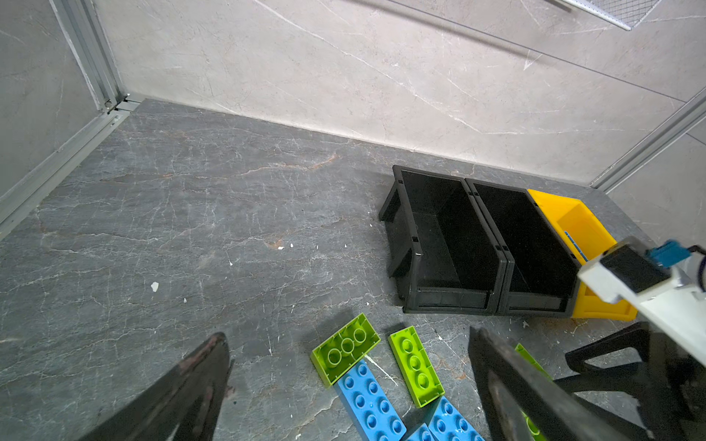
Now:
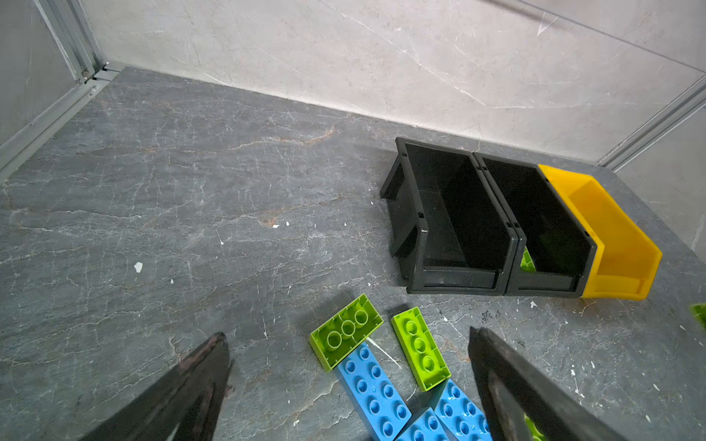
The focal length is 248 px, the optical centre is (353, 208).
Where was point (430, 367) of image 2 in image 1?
[425, 384]
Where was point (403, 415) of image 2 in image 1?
[398, 429]
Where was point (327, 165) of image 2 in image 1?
[329, 189]
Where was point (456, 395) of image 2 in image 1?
[449, 411]
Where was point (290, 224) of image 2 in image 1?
[294, 246]
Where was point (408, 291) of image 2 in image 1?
[404, 311]
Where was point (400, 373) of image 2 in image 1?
[396, 390]
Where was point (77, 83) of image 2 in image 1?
[100, 113]
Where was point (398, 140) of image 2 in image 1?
[395, 168]
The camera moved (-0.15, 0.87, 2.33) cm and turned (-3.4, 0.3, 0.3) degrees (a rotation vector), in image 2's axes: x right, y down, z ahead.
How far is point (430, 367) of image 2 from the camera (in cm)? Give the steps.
Match in image 1: (425, 384)
Lens distortion: small, but non-square pixels can throw off triangulation
Depth ≈ 23.6 cm
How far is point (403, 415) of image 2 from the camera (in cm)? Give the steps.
Match in image 1: (398, 429)
Lens distortion: small, but non-square pixels can throw off triangulation
Depth ≈ 20.0 cm
